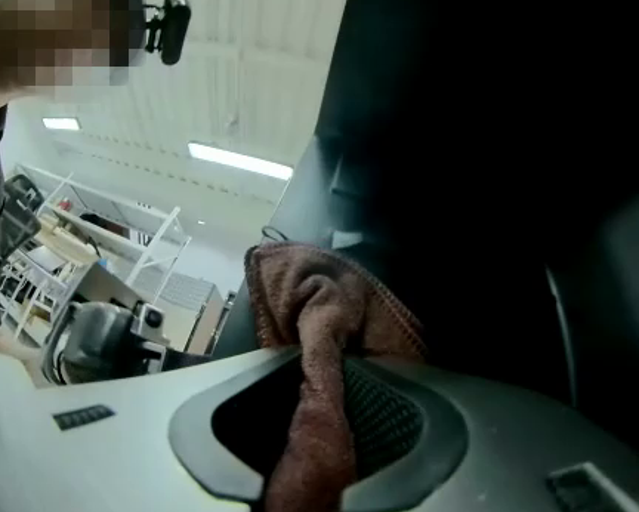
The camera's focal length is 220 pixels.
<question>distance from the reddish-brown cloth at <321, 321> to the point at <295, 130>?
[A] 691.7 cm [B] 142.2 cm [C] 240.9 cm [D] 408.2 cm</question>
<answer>C</answer>
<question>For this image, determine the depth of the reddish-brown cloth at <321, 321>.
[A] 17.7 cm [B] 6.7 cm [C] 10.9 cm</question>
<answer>C</answer>
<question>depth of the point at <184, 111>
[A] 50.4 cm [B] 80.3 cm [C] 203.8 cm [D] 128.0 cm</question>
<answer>C</answer>
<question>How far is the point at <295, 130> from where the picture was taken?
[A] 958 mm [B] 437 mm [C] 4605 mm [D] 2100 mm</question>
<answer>D</answer>
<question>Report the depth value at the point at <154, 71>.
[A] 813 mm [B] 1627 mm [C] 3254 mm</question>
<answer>B</answer>
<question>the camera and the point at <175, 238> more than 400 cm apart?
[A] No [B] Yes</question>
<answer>A</answer>
